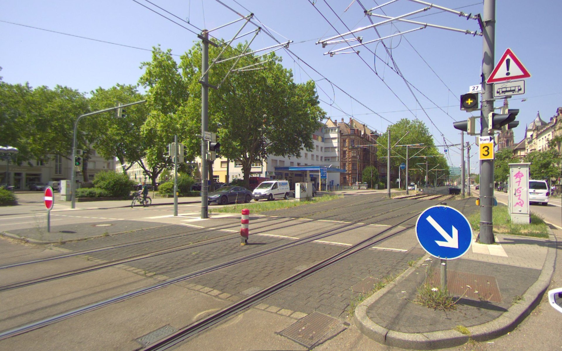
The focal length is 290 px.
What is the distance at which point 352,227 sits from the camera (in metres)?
9.30

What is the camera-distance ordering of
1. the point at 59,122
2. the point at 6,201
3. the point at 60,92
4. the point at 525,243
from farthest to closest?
the point at 59,122 → the point at 60,92 → the point at 6,201 → the point at 525,243

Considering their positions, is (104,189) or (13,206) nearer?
(13,206)

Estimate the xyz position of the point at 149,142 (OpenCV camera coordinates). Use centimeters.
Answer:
(-2307, -587, 4986)

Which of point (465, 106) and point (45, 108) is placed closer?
point (465, 106)

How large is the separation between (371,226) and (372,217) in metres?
2.42

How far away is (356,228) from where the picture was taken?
9.04 meters

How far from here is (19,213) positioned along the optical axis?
1326 centimetres

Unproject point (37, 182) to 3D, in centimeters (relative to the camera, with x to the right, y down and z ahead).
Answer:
(-4881, 84, 5716)

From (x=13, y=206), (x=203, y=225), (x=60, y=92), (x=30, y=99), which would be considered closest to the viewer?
(x=203, y=225)

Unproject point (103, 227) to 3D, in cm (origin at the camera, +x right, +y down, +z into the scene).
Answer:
(-535, 142, 858)

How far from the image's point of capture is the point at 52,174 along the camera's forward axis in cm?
6467

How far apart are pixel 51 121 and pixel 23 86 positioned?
6067mm

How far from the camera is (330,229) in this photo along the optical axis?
882cm

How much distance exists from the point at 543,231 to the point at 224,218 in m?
10.1

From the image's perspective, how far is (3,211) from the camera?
14457 mm

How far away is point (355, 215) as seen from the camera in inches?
473

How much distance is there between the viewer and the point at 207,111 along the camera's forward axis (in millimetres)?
37194

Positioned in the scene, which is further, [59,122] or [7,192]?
[59,122]

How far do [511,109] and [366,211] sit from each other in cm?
787

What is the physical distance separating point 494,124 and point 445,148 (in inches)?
1358

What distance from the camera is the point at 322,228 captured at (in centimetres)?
902

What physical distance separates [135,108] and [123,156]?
33.1 feet
